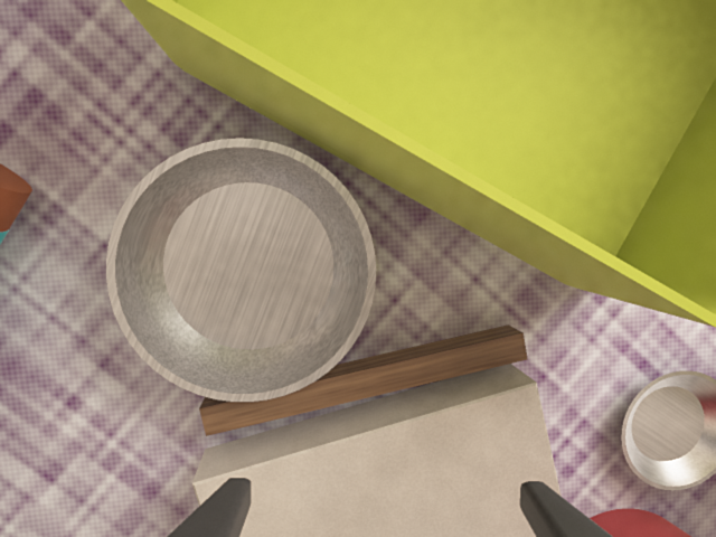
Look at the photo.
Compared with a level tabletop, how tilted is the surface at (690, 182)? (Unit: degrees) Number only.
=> 90
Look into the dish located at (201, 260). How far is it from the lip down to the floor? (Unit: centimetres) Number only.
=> 2.0
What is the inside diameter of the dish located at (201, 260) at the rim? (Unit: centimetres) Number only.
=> 8.5
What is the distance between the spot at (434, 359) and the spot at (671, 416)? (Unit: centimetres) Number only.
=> 11.3
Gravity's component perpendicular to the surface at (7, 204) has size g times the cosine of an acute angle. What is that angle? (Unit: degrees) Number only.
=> 77
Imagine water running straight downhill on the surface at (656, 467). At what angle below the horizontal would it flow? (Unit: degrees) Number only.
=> 43
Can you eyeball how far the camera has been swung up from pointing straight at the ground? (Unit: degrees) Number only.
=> 9
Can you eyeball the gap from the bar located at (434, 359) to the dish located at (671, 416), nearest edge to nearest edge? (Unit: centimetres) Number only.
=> 5.1
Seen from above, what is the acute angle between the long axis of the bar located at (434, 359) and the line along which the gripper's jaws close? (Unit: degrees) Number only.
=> 13
